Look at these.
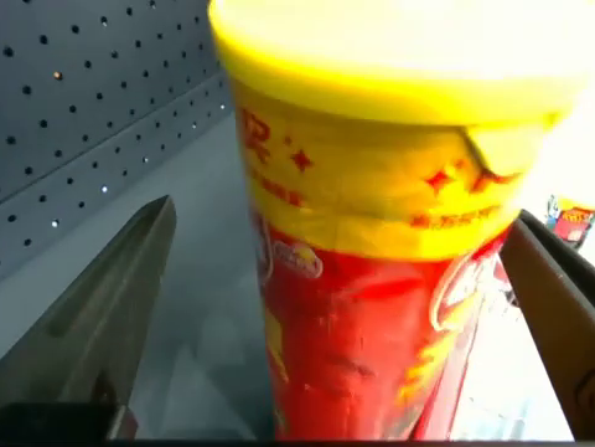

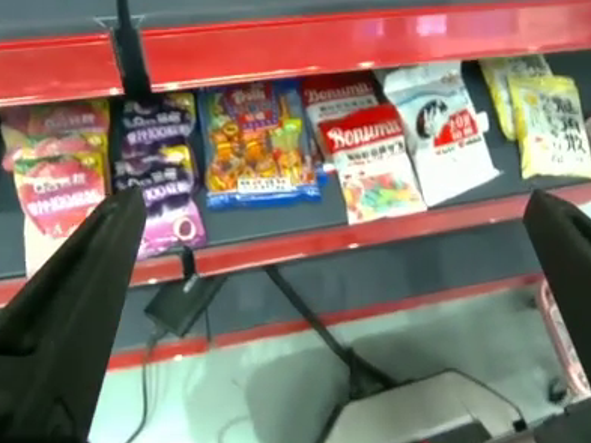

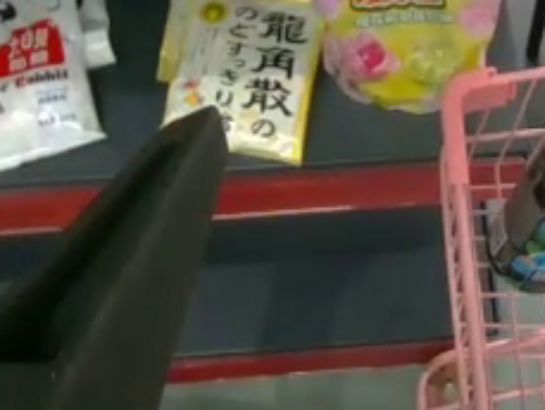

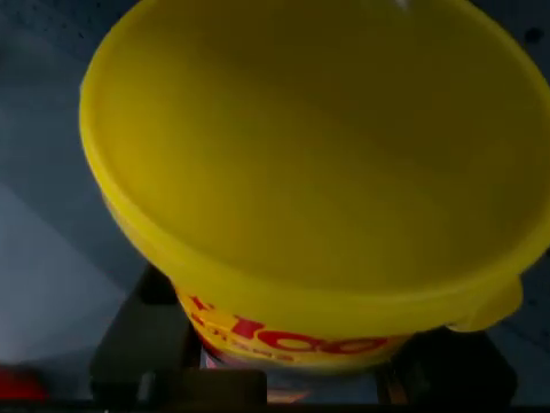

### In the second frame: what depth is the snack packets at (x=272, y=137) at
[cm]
72.7 cm

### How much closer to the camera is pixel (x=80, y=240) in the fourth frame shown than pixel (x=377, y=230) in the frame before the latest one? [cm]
78.6 cm

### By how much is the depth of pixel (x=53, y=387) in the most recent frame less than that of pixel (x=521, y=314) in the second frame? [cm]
100.7 cm

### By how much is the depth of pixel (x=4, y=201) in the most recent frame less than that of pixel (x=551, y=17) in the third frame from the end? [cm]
7.2 cm

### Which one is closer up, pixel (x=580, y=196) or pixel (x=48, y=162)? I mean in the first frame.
pixel (x=48, y=162)

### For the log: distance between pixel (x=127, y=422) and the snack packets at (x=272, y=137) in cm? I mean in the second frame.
72.2 cm

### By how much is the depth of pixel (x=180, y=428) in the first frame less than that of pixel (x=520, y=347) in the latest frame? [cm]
6.8 cm

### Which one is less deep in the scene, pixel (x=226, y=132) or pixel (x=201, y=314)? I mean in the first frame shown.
pixel (x=201, y=314)

